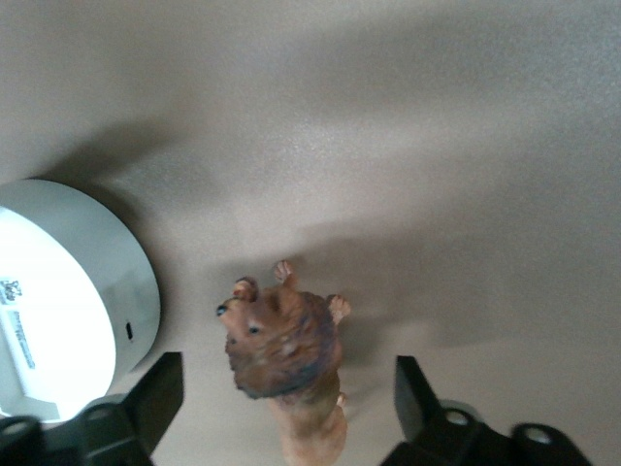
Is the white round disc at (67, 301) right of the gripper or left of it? left
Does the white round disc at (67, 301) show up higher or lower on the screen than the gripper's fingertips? higher
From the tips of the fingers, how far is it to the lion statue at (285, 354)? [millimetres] 66
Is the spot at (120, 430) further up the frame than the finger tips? no
